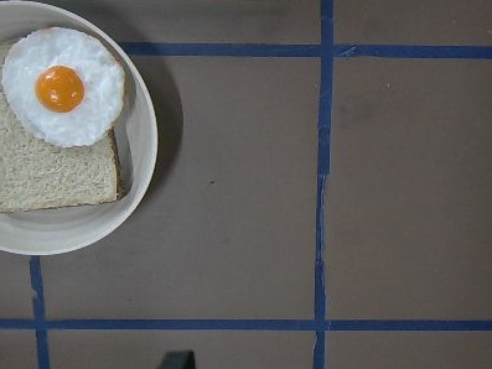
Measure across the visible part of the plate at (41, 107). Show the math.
True size ≈ 19.8 cm
Opposite edges: (41, 4), (41, 254)
Size in the image = 254 - 4 = 250 px
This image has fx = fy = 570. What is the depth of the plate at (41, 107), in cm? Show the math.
Distance = focal length · true size / size in the image = 570 · 19.8 / 250 = 45.1 cm
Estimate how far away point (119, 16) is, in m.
0.451
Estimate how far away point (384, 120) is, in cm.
47.2
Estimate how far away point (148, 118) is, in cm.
44.8
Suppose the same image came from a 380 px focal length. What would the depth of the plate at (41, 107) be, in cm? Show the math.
Distance = focal length · true size / size in the image = 380 · 19.8 / 250 = 30.1 cm
